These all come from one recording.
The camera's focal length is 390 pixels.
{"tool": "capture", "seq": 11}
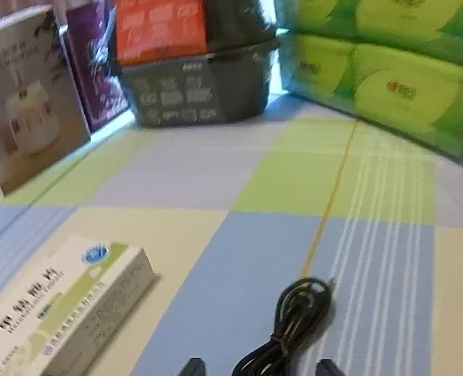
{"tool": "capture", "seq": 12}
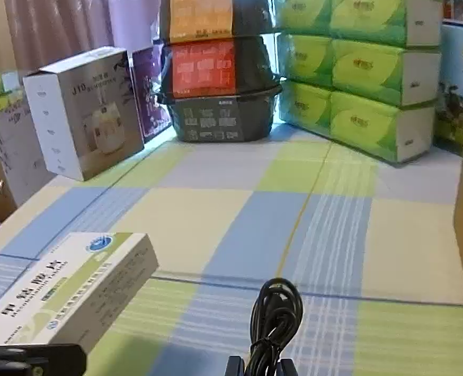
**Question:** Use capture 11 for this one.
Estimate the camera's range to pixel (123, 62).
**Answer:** About 41.8 centimeters from the camera.

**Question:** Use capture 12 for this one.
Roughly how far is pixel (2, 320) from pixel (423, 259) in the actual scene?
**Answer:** Estimated: 35.2 centimeters.

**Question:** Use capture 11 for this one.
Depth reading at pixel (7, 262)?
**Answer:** 29.6 centimeters.

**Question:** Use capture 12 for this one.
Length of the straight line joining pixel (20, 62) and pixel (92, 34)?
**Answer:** The distance is about 51.3 centimeters.

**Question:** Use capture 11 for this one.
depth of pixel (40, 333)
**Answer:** Estimated at 18.5 centimeters.

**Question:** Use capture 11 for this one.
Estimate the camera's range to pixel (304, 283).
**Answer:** The depth is 20.6 centimeters.

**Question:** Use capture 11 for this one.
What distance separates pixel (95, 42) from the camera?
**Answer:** Depth: 47.4 centimeters.

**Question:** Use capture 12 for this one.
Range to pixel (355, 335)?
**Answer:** The depth is 27.9 centimeters.

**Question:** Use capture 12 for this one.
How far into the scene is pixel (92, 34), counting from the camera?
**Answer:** I'd say 155.7 centimeters.

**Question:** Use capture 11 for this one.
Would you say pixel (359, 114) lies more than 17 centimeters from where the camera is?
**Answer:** Yes

